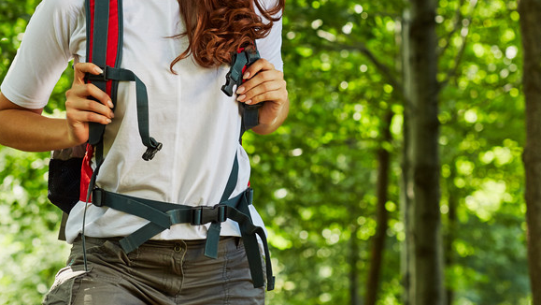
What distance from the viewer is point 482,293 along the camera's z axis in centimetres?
2685

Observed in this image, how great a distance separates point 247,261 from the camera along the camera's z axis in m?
2.20

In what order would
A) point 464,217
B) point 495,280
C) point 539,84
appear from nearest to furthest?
1. point 539,84
2. point 464,217
3. point 495,280

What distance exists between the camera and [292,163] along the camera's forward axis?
787cm

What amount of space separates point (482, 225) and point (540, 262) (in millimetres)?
14648

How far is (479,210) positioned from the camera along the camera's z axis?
1697 centimetres

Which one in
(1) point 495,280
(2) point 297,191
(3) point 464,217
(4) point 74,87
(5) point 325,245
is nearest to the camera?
(4) point 74,87

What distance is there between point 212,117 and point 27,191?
5659 millimetres

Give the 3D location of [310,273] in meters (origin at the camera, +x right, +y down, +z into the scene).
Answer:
(0.83, 2.51, 17.39)

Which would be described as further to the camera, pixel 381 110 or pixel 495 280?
pixel 495 280

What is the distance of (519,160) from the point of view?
1447 centimetres

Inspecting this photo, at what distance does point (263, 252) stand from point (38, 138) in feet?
2.16

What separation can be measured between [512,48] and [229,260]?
9.70m

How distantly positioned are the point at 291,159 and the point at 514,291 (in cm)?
2037

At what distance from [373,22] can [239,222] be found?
14.4 ft

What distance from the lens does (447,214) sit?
16439 millimetres

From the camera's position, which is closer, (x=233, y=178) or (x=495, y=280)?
(x=233, y=178)

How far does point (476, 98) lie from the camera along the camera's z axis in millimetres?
10878

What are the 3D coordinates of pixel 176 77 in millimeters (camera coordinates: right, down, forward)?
(-236, -188, 2046)

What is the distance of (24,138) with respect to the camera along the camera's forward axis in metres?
2.05

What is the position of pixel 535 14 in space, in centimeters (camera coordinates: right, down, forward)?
(133, -69, 416)

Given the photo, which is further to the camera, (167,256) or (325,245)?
(325,245)

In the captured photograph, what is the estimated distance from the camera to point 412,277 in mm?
7179
